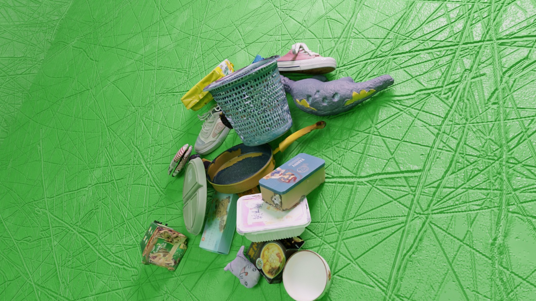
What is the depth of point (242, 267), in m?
0.981
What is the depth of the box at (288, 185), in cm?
94.9
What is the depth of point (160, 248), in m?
1.120
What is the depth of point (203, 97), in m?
1.224
